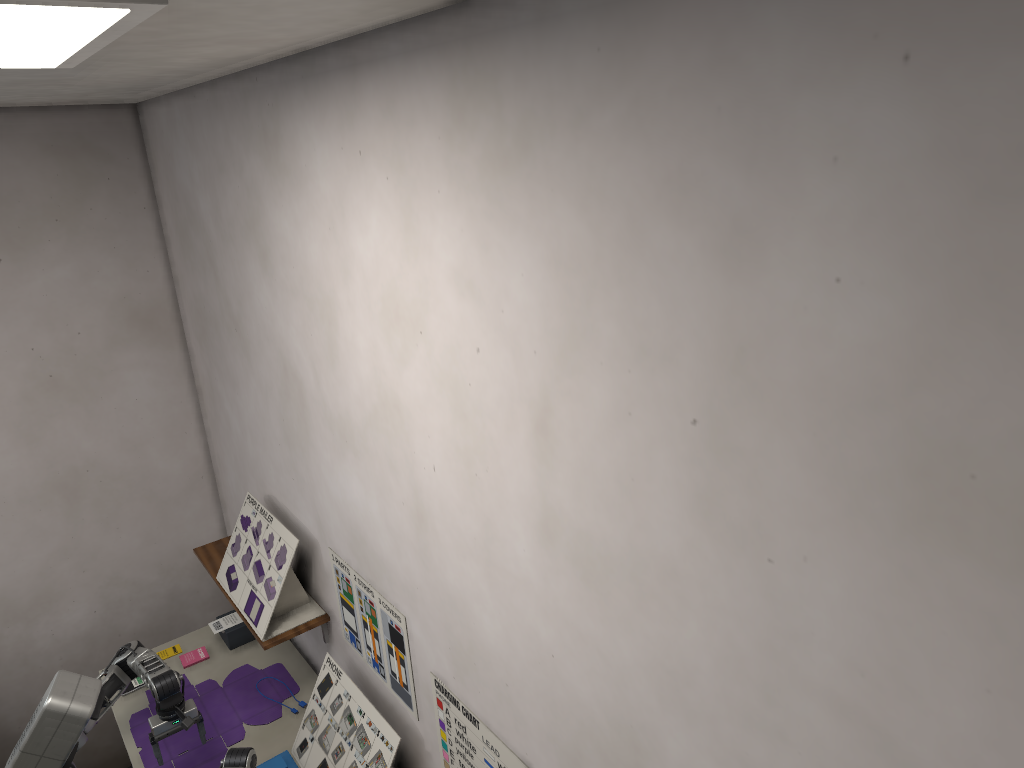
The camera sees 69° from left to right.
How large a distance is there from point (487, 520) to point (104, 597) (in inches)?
86.50

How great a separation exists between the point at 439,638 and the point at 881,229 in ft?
4.14

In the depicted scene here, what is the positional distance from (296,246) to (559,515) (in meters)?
0.95

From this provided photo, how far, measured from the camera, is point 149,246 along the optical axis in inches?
103.47

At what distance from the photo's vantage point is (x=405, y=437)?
4.847 ft

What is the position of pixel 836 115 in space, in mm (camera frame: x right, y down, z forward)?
(281, -232, 639)

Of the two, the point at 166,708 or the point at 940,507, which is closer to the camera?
the point at 940,507

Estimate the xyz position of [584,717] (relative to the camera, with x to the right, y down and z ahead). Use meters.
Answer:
(0.118, 0.542, 1.202)

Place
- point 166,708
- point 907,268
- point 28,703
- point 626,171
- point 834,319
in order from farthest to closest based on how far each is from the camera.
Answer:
point 28,703
point 166,708
point 626,171
point 834,319
point 907,268

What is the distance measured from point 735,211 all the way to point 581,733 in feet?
2.94

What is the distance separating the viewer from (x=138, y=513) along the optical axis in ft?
9.21

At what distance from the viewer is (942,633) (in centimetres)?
67.8

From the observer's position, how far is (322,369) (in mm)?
1745

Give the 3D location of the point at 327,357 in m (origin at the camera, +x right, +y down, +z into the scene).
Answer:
(-0.425, -0.061, 1.701)

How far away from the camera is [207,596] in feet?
10.00

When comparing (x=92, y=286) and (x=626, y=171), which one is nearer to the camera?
(x=626, y=171)

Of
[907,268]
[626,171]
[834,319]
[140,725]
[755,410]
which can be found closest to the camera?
[907,268]

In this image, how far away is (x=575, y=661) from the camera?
1183mm

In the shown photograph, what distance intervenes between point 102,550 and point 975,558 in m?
2.90

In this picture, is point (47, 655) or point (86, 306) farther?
point (47, 655)

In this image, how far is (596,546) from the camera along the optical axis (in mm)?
1064

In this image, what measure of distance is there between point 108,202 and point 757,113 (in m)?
2.46

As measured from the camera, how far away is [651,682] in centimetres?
104.0
